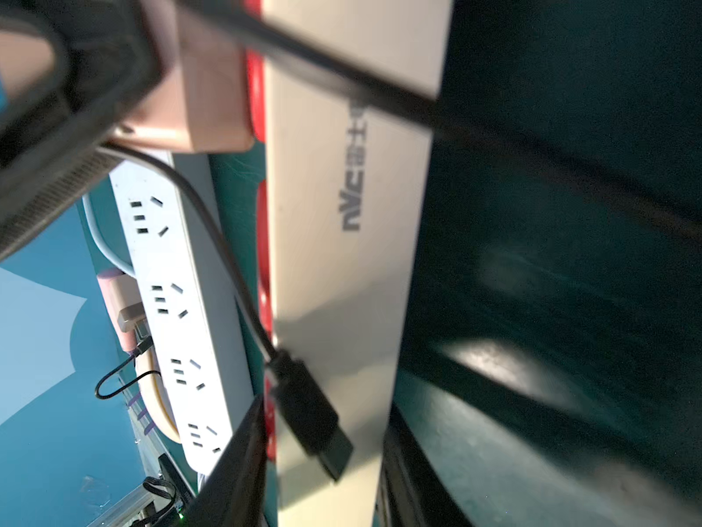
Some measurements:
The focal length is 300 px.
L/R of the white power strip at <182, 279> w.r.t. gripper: Left
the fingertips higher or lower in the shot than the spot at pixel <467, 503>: Higher
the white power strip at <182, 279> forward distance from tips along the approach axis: 0.062 meters
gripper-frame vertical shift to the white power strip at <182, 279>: Up: 0.010 meters
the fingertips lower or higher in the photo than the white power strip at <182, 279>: Lower
